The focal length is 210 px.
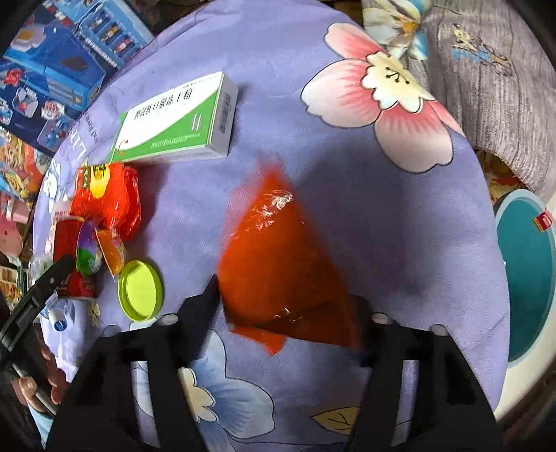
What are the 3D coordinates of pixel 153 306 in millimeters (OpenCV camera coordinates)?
(-100, 68, 146)

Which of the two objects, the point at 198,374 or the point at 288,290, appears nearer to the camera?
the point at 288,290

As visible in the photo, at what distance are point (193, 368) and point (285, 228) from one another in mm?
139

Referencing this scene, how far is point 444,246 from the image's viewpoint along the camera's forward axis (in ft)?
0.335

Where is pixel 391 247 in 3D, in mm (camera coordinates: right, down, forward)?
(69, 14, 114)

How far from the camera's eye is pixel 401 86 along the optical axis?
11.7 cm

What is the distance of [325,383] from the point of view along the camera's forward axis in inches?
4.15

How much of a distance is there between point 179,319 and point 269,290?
40mm

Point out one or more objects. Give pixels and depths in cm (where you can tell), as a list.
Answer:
- yellow-green lid (140, 290): 15.9 cm
- orange wrapper (278, 264): 8.6 cm
- teal trash bin (524, 278)

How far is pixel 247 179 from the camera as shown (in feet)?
0.502

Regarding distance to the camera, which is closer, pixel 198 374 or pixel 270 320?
pixel 270 320

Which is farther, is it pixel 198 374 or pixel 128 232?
pixel 128 232

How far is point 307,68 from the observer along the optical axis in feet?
0.492

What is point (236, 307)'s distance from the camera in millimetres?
91

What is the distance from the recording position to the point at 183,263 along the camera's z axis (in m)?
0.154

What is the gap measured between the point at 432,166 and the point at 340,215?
0.249ft

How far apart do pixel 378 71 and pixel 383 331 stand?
0.175 metres

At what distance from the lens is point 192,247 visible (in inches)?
6.08
